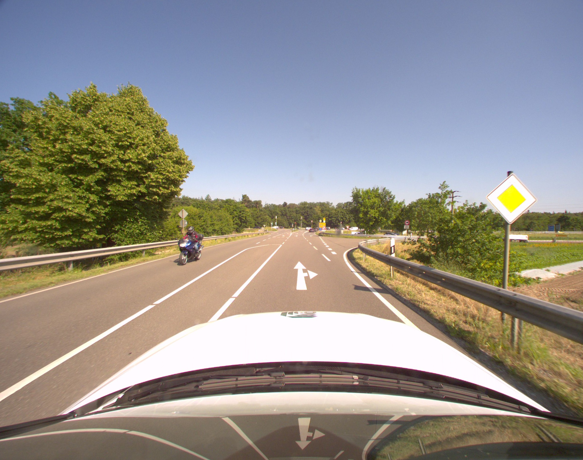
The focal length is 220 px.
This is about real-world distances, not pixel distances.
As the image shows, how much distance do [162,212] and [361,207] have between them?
31.9 metres

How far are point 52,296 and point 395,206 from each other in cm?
4259

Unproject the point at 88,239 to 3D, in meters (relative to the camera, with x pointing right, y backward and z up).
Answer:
(-11.32, -11.94, -0.61)

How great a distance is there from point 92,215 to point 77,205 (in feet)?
2.83

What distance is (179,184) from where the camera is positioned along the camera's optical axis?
1412cm

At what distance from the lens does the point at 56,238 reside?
1107 cm

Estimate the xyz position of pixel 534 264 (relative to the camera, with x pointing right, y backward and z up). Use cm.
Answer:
(2898, -2639, -423)

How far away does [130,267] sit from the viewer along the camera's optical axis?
8883mm

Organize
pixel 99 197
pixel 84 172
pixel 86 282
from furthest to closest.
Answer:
1. pixel 99 197
2. pixel 84 172
3. pixel 86 282

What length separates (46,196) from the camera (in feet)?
32.6

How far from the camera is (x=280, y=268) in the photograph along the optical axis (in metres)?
8.67

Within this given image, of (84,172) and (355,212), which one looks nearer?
(84,172)

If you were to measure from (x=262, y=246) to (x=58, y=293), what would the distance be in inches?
597

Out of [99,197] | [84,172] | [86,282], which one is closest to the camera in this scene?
[86,282]

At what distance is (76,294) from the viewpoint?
5264mm

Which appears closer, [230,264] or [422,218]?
[230,264]

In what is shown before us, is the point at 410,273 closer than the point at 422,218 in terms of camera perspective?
Yes

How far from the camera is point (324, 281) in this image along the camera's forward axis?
6440mm

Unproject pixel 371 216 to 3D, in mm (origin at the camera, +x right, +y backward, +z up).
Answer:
(14824, -42541, 2404)

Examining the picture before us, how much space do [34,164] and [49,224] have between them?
345 cm

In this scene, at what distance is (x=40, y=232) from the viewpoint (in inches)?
421

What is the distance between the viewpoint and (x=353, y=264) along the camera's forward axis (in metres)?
9.50

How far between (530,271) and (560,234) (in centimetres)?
8188
